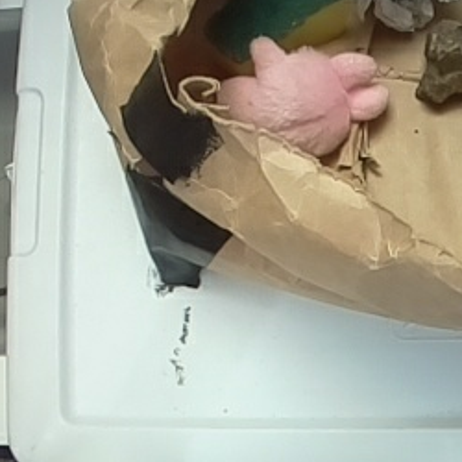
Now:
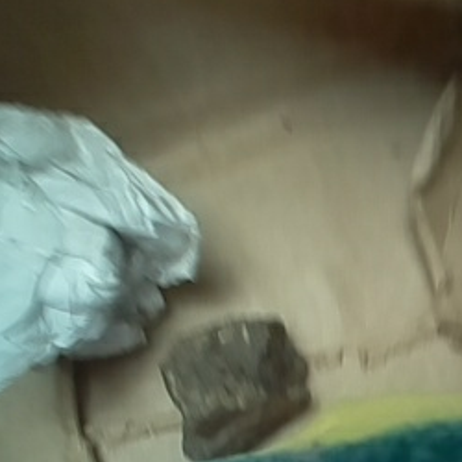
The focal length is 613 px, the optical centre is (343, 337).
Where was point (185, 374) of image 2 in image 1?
[441, 38]
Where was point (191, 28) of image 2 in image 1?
out of view
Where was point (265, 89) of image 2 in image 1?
out of view
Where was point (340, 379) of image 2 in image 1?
out of view
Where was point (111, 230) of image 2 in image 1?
out of view
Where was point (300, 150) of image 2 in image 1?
out of view
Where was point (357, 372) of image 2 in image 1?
out of view
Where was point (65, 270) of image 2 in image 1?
out of view
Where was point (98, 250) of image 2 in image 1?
out of view
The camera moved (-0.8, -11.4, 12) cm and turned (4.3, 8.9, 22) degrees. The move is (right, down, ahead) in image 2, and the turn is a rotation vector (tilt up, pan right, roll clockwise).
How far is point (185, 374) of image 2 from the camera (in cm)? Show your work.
Same point in image 1: (441, 38)
Lens distortion: too large to triangulate
Depth: about 14.2 cm
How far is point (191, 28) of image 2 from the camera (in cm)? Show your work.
Same point in image 1: out of view, so can't triangulate
Depth: about 15.4 cm
